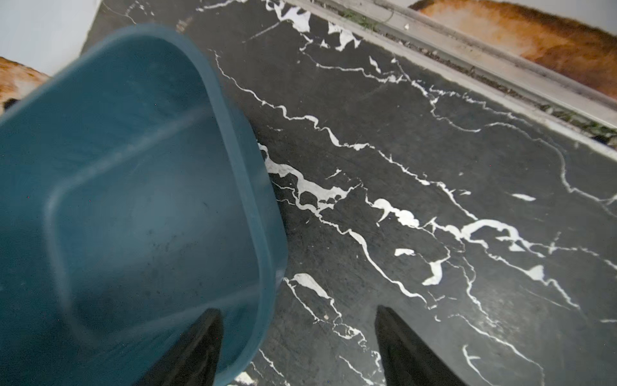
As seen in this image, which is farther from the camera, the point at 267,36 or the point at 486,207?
the point at 267,36

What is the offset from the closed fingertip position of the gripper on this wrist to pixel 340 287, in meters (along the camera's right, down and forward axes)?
(0.027, 0.007, 0.050)

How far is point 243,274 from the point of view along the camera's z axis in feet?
0.530

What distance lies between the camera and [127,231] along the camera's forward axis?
0.188 metres

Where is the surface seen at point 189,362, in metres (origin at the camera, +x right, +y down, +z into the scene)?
(-0.033, 0.047, 0.065)

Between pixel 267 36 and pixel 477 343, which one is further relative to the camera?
pixel 267 36

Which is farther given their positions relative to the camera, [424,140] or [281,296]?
[281,296]

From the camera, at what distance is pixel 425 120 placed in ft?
0.436

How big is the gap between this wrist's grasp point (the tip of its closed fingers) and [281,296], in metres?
0.063

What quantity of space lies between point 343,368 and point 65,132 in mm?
244

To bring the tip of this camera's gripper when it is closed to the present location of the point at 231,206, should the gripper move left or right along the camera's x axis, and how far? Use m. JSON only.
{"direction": "left", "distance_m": 0.052}

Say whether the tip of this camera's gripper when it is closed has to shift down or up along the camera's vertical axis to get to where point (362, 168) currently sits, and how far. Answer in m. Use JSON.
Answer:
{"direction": "up", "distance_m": 0.067}

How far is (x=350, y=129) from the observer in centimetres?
14.4

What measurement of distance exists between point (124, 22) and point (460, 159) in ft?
0.934

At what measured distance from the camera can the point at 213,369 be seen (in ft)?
0.271

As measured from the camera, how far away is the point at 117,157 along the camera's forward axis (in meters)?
0.189

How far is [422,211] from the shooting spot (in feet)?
0.437

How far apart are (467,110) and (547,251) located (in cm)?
8.4

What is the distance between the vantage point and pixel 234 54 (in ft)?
0.538

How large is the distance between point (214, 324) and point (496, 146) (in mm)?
168

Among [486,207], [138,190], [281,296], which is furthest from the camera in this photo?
[138,190]

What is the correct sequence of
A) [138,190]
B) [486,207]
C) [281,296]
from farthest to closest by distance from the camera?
[138,190], [281,296], [486,207]

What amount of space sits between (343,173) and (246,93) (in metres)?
0.091

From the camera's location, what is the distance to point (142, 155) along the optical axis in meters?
0.185

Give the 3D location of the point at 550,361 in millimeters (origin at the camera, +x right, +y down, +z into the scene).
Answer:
(137, 84, 117)

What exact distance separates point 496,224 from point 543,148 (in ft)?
0.149

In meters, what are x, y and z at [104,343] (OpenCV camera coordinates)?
(-0.176, 0.124, 0.194)
